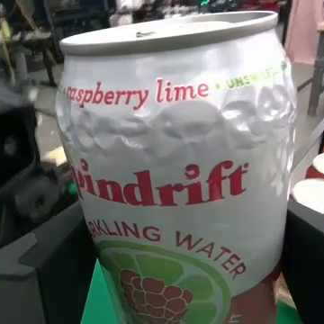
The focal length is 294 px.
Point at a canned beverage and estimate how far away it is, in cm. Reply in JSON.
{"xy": [178, 207], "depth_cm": 6.4}
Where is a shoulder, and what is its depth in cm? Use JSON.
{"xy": [174, 127], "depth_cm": 5.6}
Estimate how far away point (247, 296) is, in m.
0.082
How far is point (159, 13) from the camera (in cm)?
364.6
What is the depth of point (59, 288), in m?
0.072
